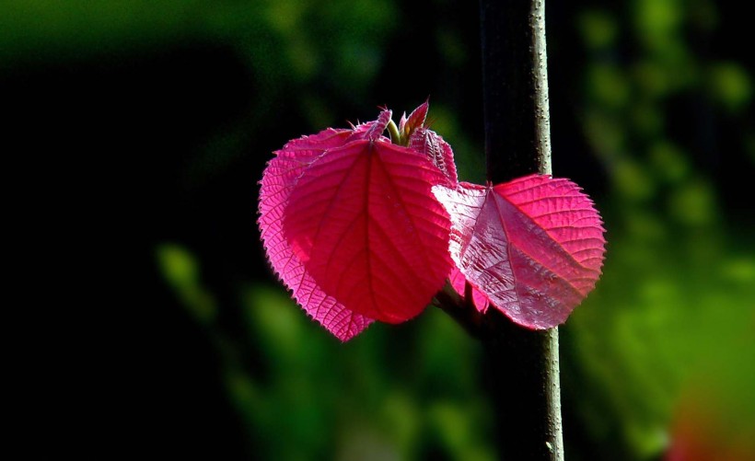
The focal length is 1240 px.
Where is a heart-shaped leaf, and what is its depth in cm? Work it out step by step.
Pixel: (281, 247)
Edges: (288, 143), (338, 338)
Size in the image = √((338 − 288)² + (338 − 143)²) = 201 px
True size ≈ 5.7 cm
Distance = focal length × true size ÷ size in the image = 1240 × 5.7 ÷ 201 = 35.2 cm
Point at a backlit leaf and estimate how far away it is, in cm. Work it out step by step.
Pixel: (371, 227)
Edges: (338, 148), (410, 317)
Size in the image = √((410 − 338)² + (317 − 148)²) = 184 px
True size ≈ 4.8 cm
Distance = focal length × true size ÷ size in the image = 1240 × 4.8 ÷ 184 = 32.3 cm
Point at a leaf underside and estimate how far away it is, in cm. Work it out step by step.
Pixel: (527, 245)
Edges: (436, 186), (591, 289)
Size in the image = √((591 − 436)² + (289 − 186)²) = 186 px
True size ≈ 5.0 cm
Distance = focal length × true size ÷ size in the image = 1240 × 5.0 ÷ 186 = 33.3 cm
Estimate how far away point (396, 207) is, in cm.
32.2
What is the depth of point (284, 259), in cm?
34.8
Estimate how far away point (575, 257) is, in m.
0.34
